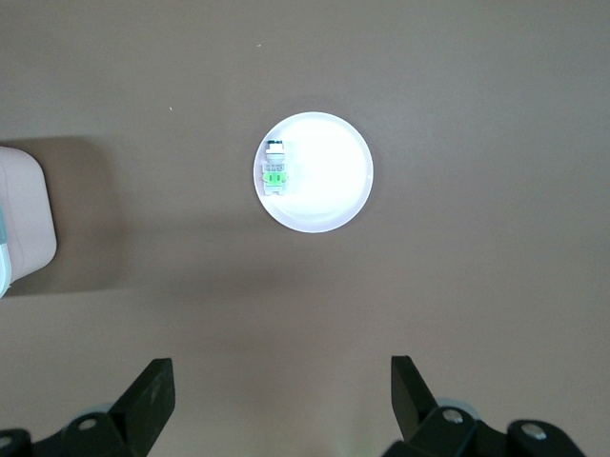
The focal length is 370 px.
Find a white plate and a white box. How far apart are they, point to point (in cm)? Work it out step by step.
White plate: at (329, 162), depth: about 57.7 cm
White box: at (30, 247), depth: about 52.6 cm
Gap across the image: about 45.2 cm
Depth gap = 57.7 - 52.6 = 5.1 cm
Total distance = sqrt(gap across the image^2 + depth gap^2) = sqrt(45.2^2 + 5.1^2) = 45.5 cm
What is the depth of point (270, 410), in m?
0.656
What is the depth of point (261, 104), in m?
0.568
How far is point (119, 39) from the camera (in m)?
0.556
